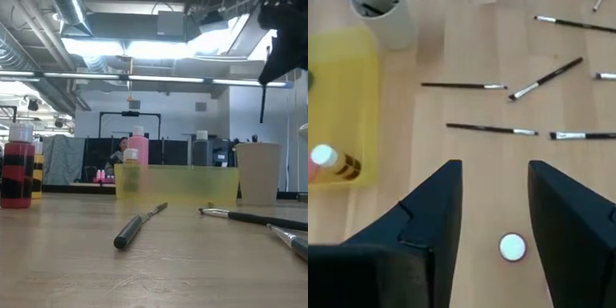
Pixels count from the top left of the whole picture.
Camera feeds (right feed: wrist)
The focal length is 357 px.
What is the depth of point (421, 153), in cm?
54.8
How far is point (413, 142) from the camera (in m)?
0.557
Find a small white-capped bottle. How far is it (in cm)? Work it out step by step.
Pixel: (513, 246)
Opposite edges: (498, 246), (526, 246)
Size in pixels = 526 - 498 = 28 px
Physical size ≈ 3.0 cm
Depth = focal length · physical size / size in pixels = 357 · 3.0 / 28 = 38.2 cm
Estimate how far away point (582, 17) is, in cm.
59.4
